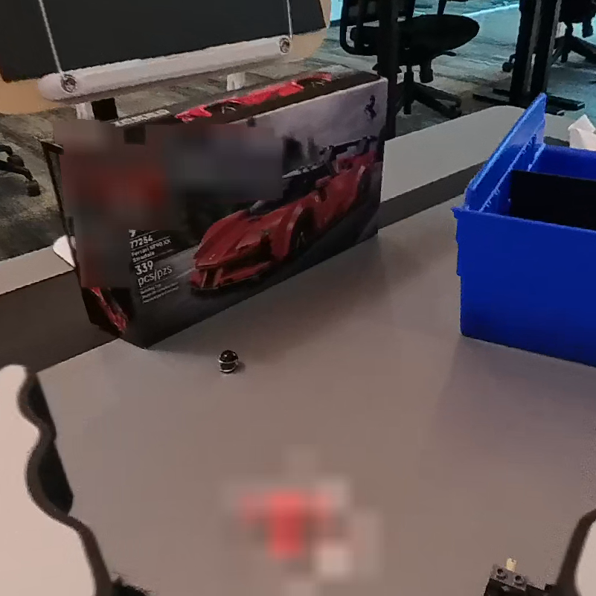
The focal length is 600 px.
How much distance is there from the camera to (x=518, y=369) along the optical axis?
0.40 meters

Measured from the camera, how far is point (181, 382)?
414 millimetres

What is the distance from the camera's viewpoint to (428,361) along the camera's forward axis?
418mm

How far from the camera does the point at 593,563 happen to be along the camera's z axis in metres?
0.07

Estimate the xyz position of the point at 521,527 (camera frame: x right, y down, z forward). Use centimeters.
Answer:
(11.7, 12.1, 29.0)

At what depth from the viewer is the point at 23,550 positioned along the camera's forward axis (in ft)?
0.25

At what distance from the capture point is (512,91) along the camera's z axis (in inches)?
135.78

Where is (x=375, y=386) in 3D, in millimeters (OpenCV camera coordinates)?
(53, 63, 397)

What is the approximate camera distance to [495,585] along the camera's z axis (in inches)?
9.93

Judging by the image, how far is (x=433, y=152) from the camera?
800 millimetres

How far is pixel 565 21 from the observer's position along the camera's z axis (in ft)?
11.91
